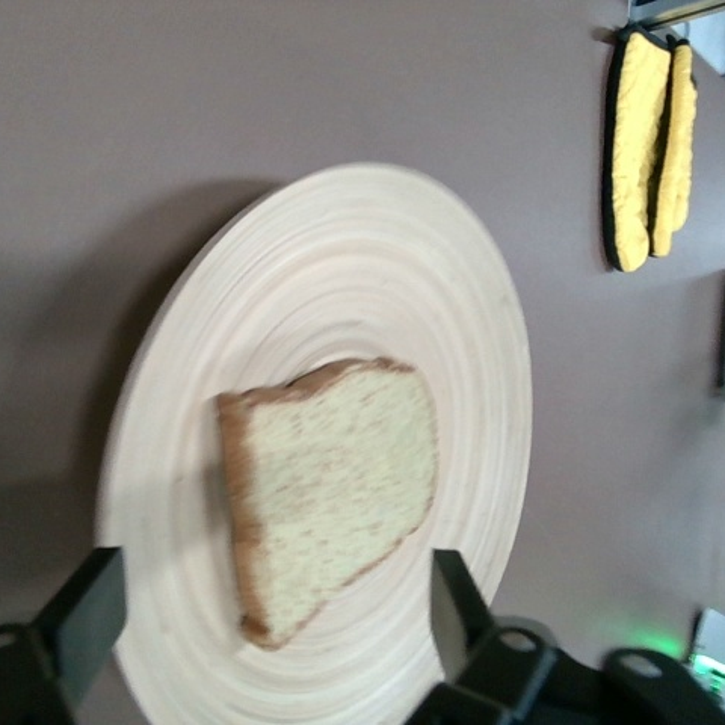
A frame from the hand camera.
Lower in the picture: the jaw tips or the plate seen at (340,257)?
the jaw tips
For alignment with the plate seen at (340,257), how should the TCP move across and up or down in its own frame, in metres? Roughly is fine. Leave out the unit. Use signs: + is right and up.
(0.02, 0.11)
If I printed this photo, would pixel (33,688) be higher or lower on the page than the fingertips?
lower
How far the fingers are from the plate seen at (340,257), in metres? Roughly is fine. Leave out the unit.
0.17
